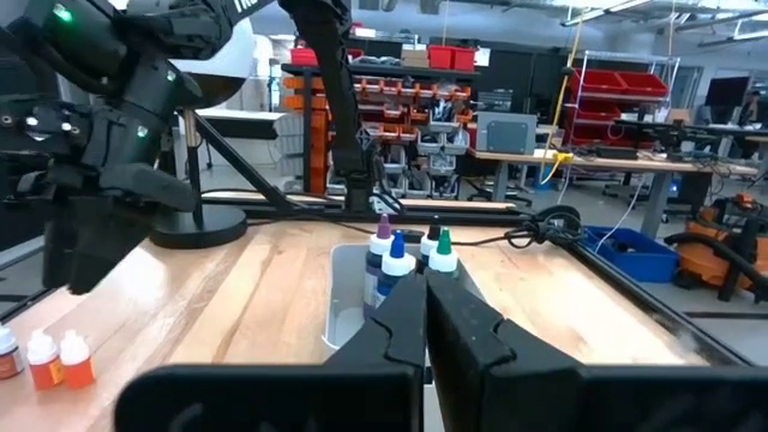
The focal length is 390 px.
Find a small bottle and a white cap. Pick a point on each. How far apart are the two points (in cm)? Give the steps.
Small bottle: at (76, 352), depth: about 31.5 cm
White cap: at (41, 346), depth: about 30.9 cm
Difference in the image plane: about 2.4 cm
Depth difference = 31.5 - 30.9 = 0.6 cm
Straight-line distance = sqrt(difference in the image plane^2 + depth difference^2) = sqrt(2.4^2 + 0.6^2) = 2.5 cm
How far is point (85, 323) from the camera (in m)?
0.402
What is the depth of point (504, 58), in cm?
354.6
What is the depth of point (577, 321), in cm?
45.9
